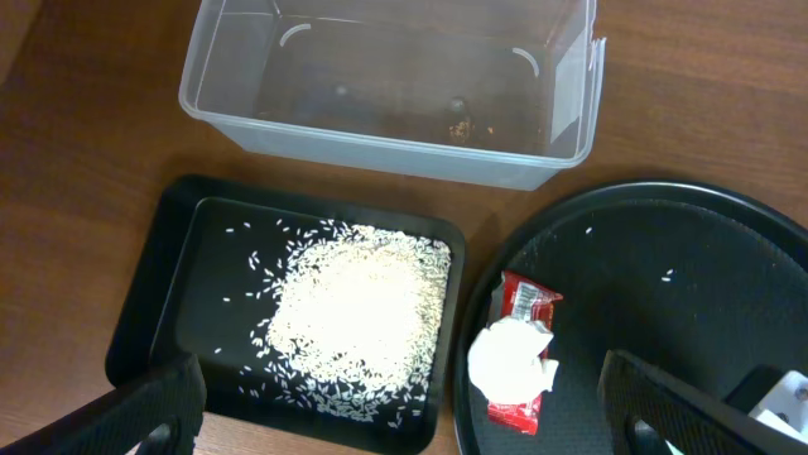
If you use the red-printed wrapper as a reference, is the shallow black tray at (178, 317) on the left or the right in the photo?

Left

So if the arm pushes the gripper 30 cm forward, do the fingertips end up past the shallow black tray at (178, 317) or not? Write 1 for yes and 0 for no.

1

